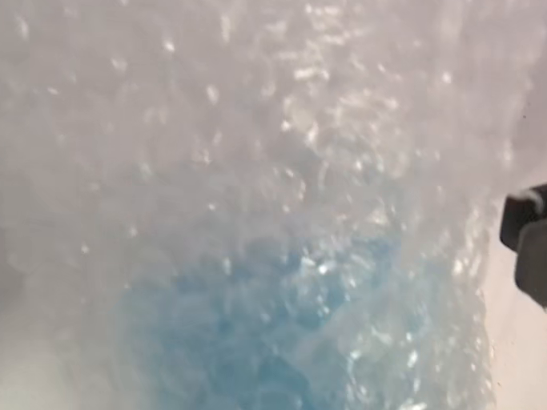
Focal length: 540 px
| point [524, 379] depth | 227 millimetres |
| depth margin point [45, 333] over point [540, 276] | 42 millimetres |
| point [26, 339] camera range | 157 millimetres |
